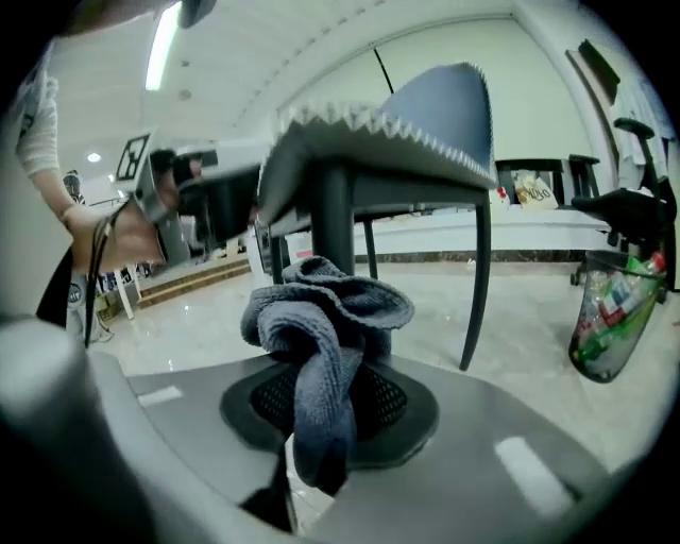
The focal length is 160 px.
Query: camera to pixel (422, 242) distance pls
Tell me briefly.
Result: About 4.2 feet from the camera.
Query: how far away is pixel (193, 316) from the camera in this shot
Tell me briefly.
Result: Roughly 3.0 feet from the viewpoint.
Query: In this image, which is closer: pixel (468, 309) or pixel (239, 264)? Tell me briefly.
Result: Pixel (468, 309) is closer to the camera.
